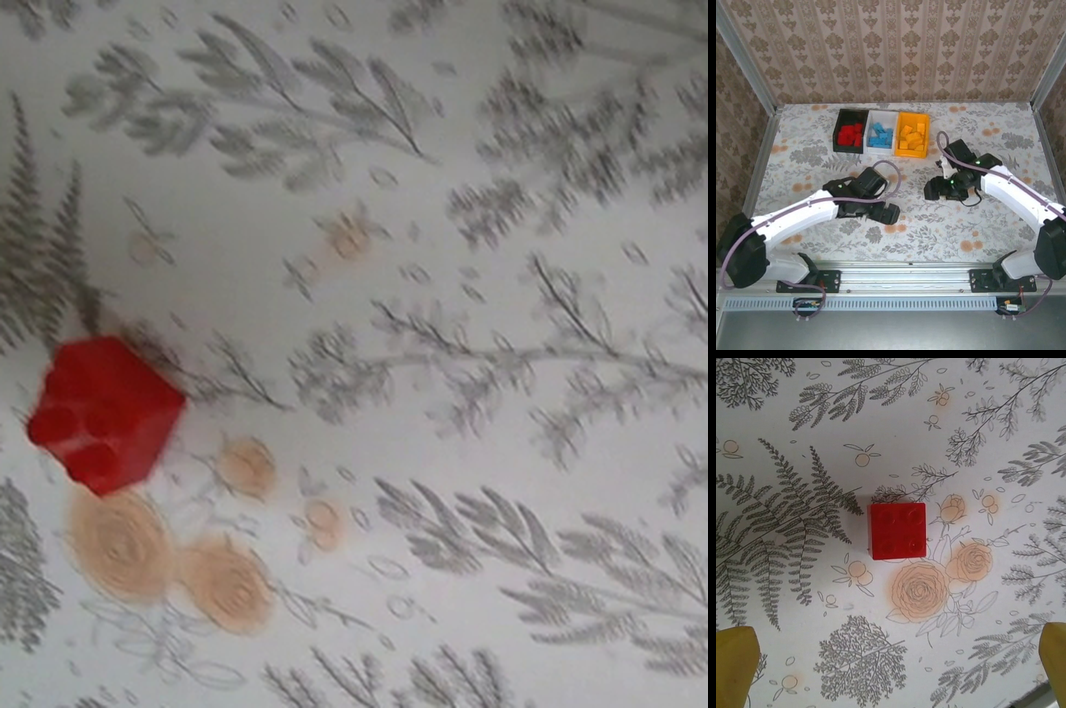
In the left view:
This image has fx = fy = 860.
Q1. For this image, determine the depth of the red lego at pixel <103, 409>. [centimeters]
A1. Around 22.4 cm

Q2. To pick up the red lego at pixel <103, 409>, how wide is it across? [centimeters]
A2. Around 3.7 cm

